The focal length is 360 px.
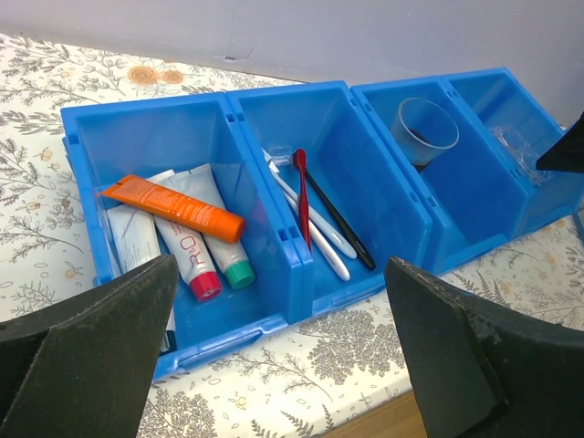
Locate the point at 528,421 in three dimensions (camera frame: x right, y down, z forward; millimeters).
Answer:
(46, 37, 67)

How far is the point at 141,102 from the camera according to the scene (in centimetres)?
33.6

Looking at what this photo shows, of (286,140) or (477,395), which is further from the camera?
(286,140)

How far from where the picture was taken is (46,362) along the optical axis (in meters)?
0.069

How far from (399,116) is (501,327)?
1.261ft

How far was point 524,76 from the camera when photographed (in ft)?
2.131

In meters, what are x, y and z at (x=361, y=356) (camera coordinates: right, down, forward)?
(0.084, 0.146, 0.389)

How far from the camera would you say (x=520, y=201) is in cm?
42.4

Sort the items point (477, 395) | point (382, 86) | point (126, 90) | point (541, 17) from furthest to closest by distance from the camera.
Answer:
point (541, 17) → point (126, 90) → point (382, 86) → point (477, 395)

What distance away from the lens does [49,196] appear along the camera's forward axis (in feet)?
1.262

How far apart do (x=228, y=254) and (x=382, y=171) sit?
189 millimetres

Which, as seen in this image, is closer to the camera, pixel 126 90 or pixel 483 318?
pixel 483 318

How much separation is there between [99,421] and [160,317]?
4.5 cm

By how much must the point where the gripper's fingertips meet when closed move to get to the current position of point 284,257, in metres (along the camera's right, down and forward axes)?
(0.001, 0.012, 0.152)

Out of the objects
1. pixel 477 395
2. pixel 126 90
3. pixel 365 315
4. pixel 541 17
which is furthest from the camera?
pixel 541 17

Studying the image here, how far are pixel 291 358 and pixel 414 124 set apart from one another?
34.2 centimetres

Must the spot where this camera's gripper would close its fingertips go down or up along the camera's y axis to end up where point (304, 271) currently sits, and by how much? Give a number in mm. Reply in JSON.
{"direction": "down", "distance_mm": 23}

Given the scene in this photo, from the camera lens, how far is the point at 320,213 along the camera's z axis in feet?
1.506

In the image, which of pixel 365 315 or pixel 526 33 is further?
pixel 526 33

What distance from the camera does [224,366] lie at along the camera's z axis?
349 mm

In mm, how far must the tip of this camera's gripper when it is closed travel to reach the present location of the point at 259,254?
206

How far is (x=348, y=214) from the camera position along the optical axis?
18.28 inches

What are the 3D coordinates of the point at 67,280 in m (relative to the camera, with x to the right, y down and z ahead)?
(-0.213, 0.057, 0.349)

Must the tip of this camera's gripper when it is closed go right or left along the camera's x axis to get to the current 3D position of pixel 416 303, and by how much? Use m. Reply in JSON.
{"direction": "right", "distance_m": 0.044}

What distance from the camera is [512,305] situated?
47.5cm

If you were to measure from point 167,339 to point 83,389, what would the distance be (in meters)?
0.253

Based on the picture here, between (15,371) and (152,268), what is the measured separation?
6.5cm
